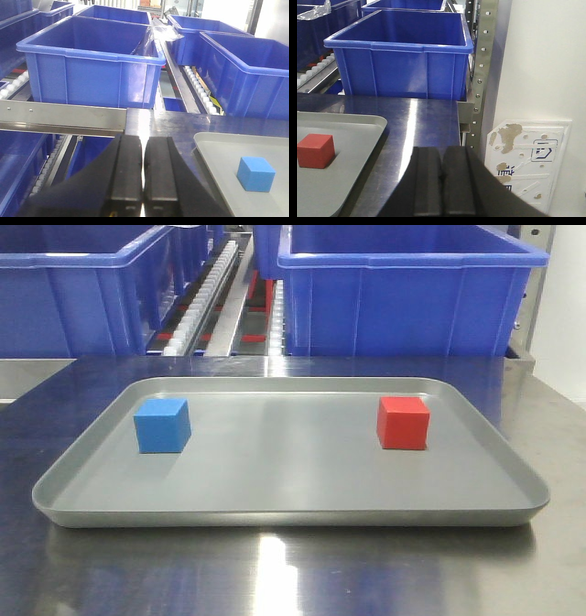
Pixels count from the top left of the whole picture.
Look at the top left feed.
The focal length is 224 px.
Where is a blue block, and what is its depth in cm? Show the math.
Location: (255, 173)
Opposite edges: (254, 191), (257, 157)
Apparent size = sqrt((257 - 254)^2 + (191 - 157)^2) = 34 px
Physical size ≈ 4.8 cm
Distance from the camera = focal length * physical size / apparent size = 224 * 4.8 / 34 = 31.6 cm
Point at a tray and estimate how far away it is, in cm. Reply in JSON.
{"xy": [212, 149], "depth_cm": 41.6}
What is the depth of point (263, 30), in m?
1.313
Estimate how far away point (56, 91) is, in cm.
57.7
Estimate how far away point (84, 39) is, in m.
0.948
